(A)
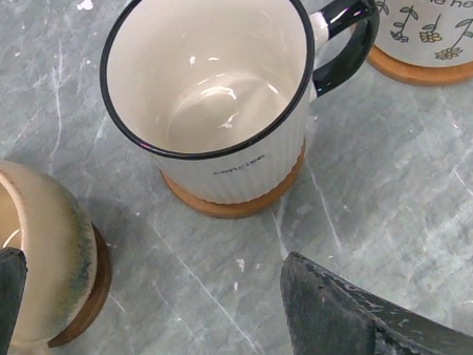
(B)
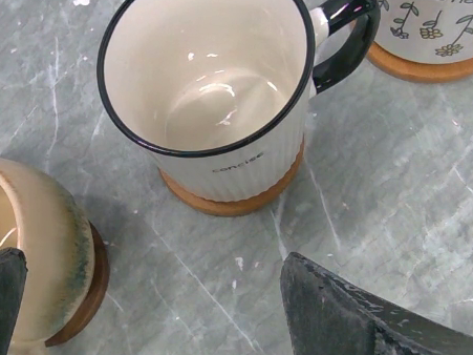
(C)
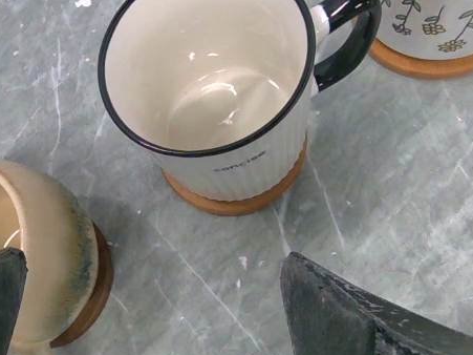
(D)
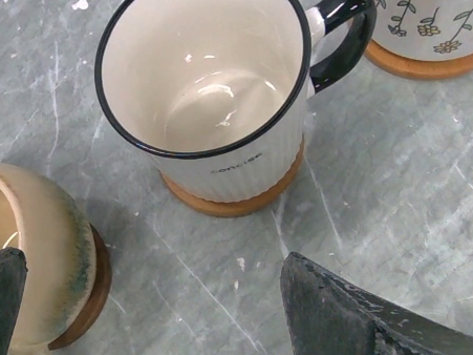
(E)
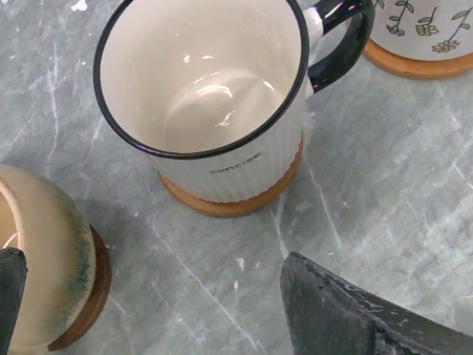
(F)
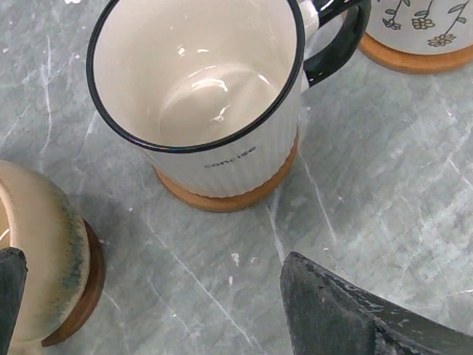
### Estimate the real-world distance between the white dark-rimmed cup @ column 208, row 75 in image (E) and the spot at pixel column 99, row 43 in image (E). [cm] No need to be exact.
7 cm or so.

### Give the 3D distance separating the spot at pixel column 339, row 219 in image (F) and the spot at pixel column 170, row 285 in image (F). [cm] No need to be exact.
Best guess: 10 cm.

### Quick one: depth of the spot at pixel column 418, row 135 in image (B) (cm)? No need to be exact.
Roughly 27 cm.

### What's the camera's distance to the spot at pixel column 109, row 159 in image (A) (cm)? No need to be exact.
I'd say 29 cm.

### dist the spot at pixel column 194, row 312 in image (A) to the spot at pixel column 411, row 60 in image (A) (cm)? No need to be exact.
roughly 19 cm

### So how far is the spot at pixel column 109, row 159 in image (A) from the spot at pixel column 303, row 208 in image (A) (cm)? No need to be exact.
Straight line: 13 cm.

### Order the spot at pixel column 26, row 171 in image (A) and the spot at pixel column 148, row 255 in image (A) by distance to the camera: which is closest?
Pretty sure it's the spot at pixel column 26, row 171 in image (A).

